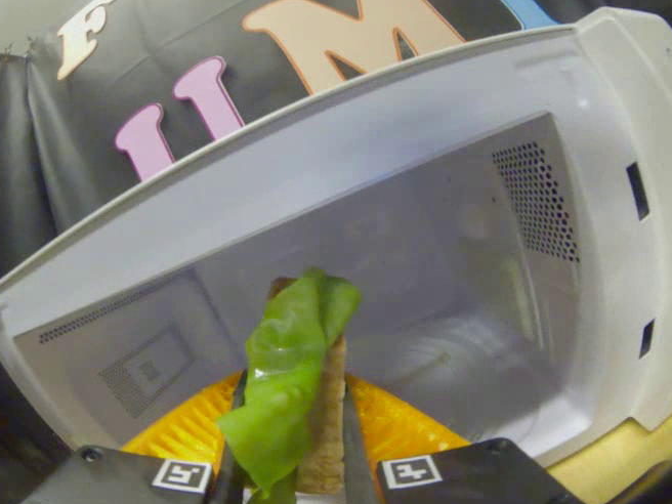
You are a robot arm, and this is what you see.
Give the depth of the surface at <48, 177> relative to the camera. It's roughly 0.582 meters from the lens.
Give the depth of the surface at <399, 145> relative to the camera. It's roughly 0.081 meters from the lens.
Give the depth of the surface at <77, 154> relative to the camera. It's roughly 0.555 meters from the lens.
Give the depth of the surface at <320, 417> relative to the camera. It's roughly 0.106 meters from the lens.
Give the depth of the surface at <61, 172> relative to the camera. It's roughly 0.571 meters from the lens.
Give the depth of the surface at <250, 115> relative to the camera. It's roughly 0.493 meters from the lens.
